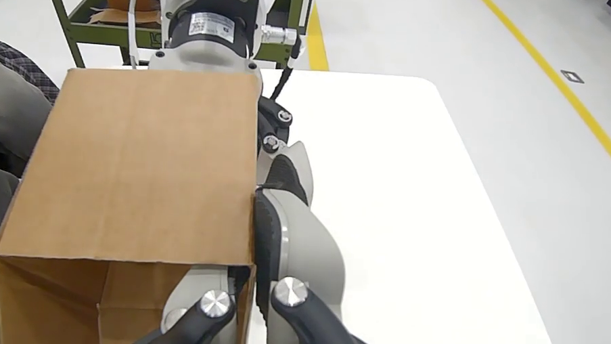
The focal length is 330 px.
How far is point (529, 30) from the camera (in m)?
1.956
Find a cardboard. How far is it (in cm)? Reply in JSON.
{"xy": [137, 187], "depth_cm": 10.7}
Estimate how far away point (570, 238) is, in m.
1.122
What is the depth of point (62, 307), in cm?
13.6
